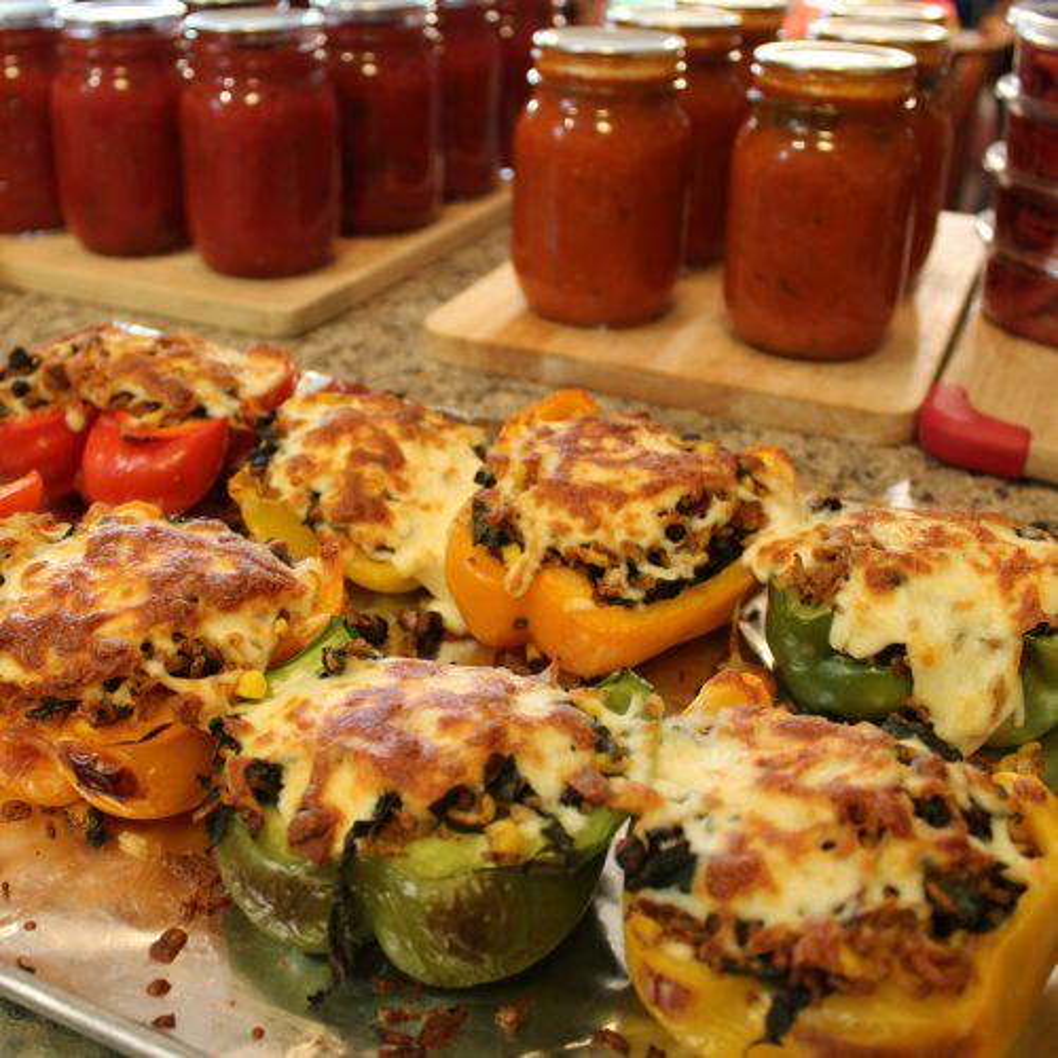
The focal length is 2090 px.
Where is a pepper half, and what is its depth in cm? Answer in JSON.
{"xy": [422, 872], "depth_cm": 57.3}
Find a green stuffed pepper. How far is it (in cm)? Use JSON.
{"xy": [424, 809], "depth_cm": 57.6}
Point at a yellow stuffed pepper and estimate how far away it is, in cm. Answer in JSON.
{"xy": [608, 534], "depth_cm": 68.5}
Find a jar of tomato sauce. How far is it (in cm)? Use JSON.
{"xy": [822, 202], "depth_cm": 86.2}
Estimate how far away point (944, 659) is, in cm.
63.5
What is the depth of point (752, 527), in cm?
70.8
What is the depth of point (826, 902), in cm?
55.2
